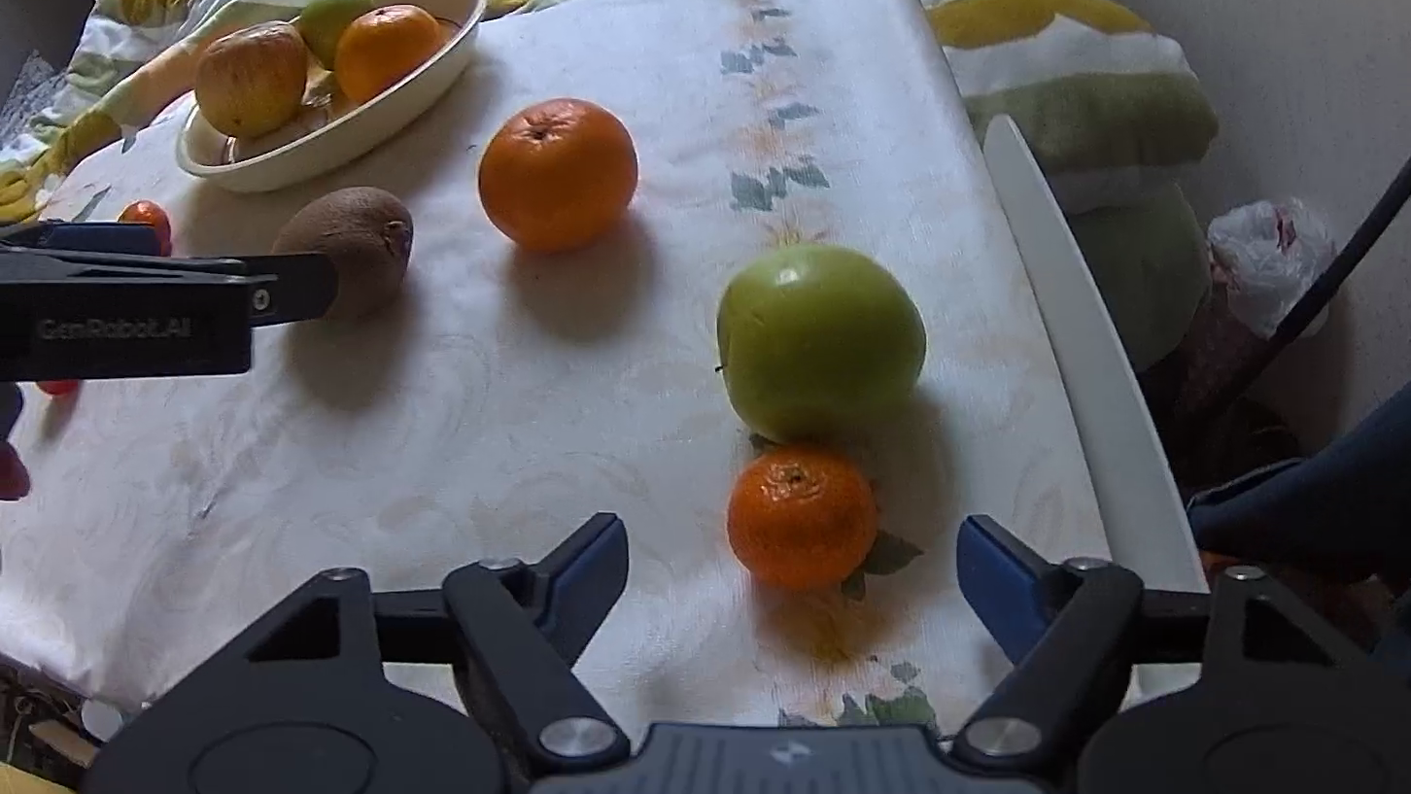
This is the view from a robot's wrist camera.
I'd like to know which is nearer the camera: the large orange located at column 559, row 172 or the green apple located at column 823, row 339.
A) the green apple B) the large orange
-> A) the green apple
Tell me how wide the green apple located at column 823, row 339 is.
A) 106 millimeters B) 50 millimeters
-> B) 50 millimeters
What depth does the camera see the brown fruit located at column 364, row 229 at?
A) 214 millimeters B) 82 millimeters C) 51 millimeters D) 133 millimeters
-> A) 214 millimeters
